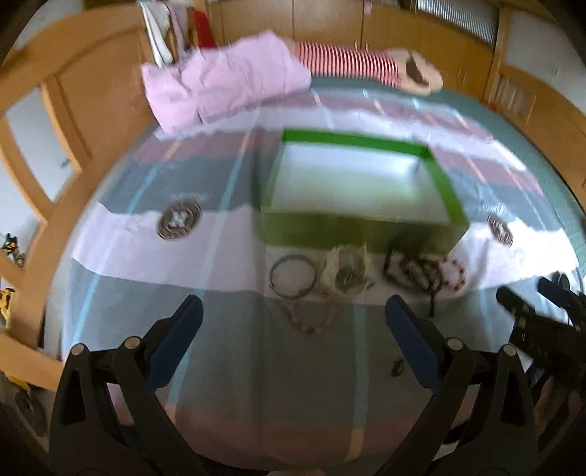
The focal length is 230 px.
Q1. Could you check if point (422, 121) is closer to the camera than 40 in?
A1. yes

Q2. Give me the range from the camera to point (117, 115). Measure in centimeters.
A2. approximately 39.2 cm

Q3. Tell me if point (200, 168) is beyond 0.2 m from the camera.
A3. yes

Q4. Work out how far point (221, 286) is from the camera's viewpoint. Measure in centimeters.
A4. approximately 27.4 cm

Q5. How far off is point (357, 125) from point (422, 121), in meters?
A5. approximately 0.282 m

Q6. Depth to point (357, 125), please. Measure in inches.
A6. approximately 21.1 in

